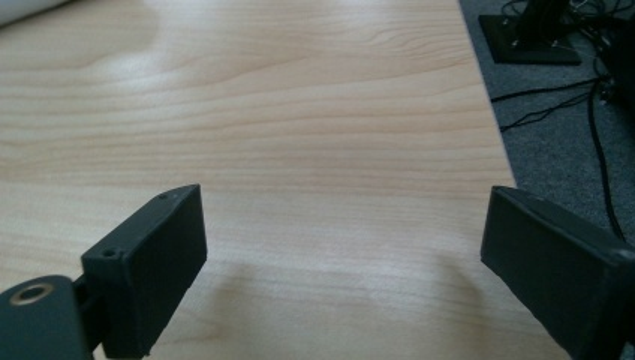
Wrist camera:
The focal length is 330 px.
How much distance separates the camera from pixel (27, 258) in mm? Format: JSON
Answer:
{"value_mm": 114}
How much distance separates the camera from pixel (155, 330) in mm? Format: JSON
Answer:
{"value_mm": 67}
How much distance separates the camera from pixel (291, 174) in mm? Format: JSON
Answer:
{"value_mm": 131}
